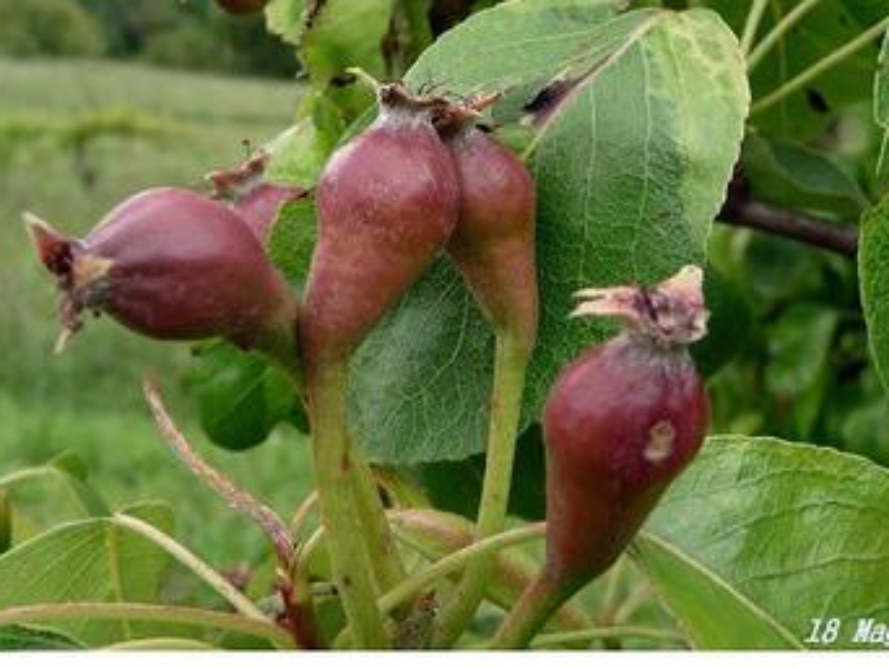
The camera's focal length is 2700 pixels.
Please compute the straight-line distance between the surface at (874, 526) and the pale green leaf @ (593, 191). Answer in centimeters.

Somewhere around 5.1 cm.

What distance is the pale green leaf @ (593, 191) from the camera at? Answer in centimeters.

Depth: 32.3 cm.

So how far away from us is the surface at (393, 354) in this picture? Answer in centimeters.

It's about 32.9 cm away.

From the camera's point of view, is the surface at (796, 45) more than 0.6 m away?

No.

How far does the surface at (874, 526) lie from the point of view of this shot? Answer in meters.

Maybe 0.315 m.

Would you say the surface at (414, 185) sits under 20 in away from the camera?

Yes.

